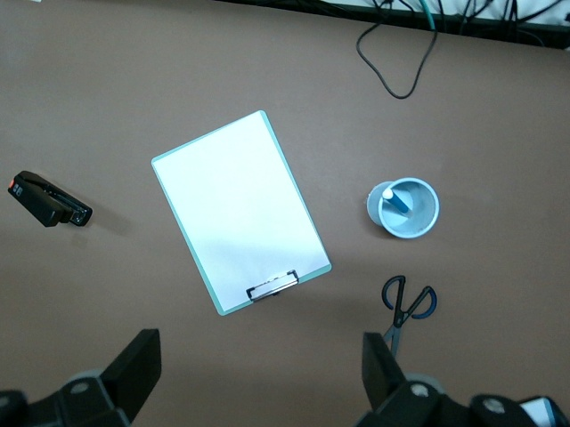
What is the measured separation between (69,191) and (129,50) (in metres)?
0.278

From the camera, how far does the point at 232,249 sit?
0.617m

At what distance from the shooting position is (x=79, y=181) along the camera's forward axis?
0.624m

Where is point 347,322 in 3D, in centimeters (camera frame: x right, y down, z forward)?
(10.9, 19.3, 61.7)

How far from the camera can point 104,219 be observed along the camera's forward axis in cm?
62.5

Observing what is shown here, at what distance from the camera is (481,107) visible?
0.591 m

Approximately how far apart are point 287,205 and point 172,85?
29.5 centimetres

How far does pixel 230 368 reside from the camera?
2.063 ft

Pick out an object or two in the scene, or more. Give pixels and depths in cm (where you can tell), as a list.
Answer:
- light blue mesh cup (419,222)
- blue marker (397,200): 52.4 cm

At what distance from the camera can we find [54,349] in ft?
2.098

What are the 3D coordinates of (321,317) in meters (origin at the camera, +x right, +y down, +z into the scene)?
(0.061, 0.184, 0.618)

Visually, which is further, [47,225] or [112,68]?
[112,68]

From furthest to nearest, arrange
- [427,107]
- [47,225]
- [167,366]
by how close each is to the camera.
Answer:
[167,366] → [427,107] → [47,225]

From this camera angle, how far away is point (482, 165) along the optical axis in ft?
1.955

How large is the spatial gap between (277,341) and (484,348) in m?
0.371

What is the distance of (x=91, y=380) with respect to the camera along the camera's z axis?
4.33 inches

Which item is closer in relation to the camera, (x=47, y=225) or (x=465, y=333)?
(x=47, y=225)

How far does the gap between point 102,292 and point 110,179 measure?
209mm
